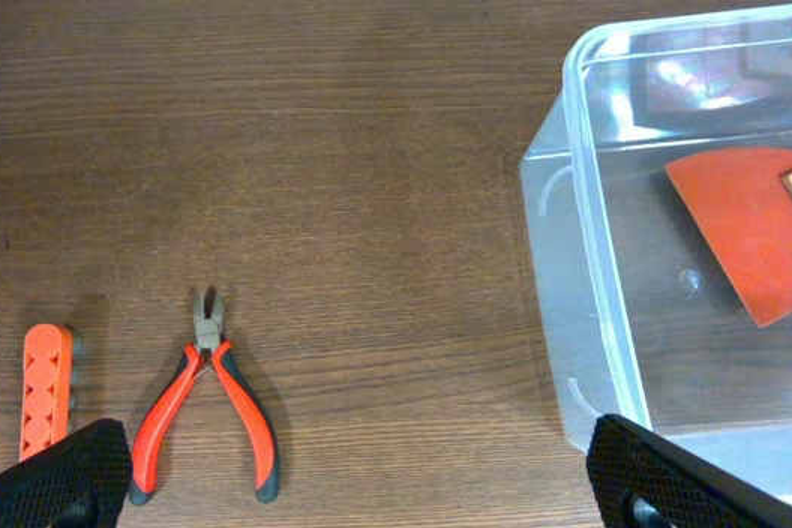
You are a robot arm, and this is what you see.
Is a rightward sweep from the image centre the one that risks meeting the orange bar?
no
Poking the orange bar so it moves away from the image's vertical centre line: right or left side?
right
